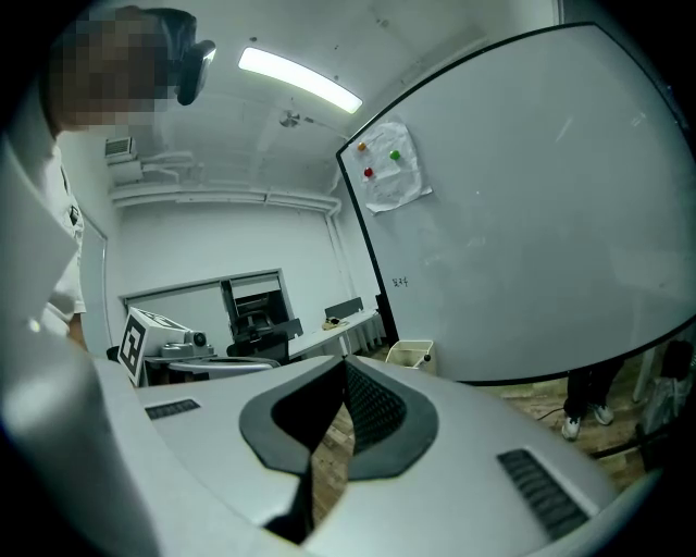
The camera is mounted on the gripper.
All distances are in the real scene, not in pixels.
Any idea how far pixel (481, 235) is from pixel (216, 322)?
255 cm.
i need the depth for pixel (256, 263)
217 cm.
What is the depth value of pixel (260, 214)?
232 cm.
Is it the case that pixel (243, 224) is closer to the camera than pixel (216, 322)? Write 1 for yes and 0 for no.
0
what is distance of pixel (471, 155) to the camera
28 cm.
